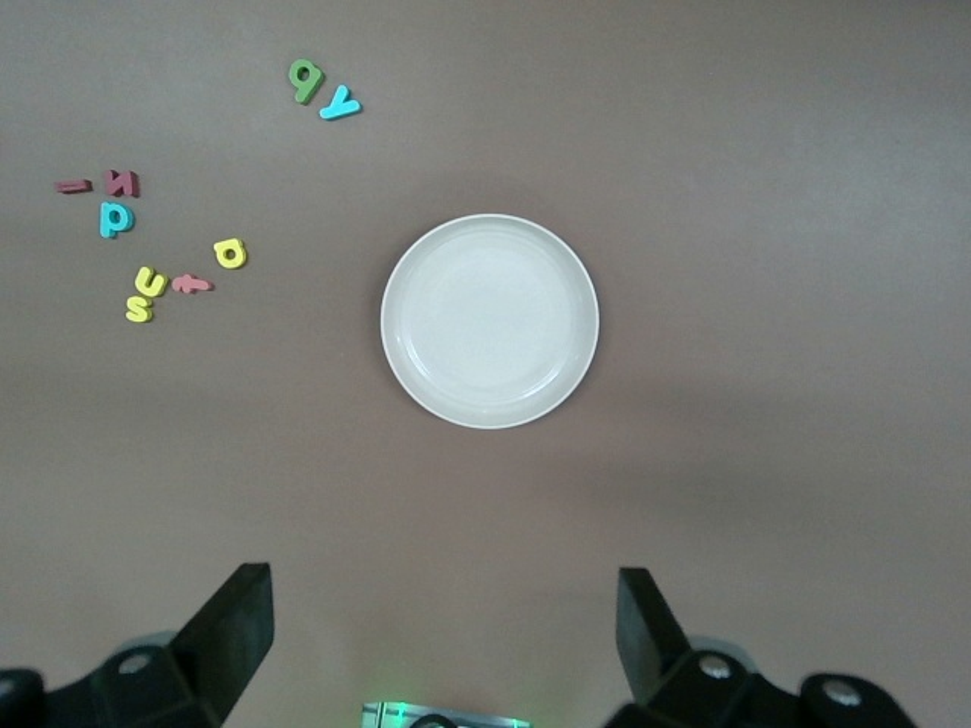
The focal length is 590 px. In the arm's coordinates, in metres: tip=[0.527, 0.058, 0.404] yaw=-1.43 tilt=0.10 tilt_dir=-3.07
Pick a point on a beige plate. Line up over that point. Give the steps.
Beige plate: at (490, 320)
Where the gripper would land: (476, 336)
Error right in the image ≈ 0.013 m
Error up in the image ≈ 0.015 m
Image right, in the arm's axes = (cos(yaw), sin(yaw)) = (cos(-1.43), sin(-1.43)) = (0.140, -0.990)
Image up, in the arm's axes = (-sin(yaw), cos(yaw)) = (0.990, 0.140)
Move = error right × image right + error up × image up = 0.013 × (0.140, -0.990) + 0.015 × (0.990, 0.140) = (0.017, -0.011) m
Goal = tip + move = (0.527, 0.058) + (0.017, -0.011) = (0.544, 0.047) m
Length of the move = √(0.017² + (-0.011)²) = 0.02025 m
Lined up already (within 0.02 m)? 0.02025 ≥ 0.02, so no
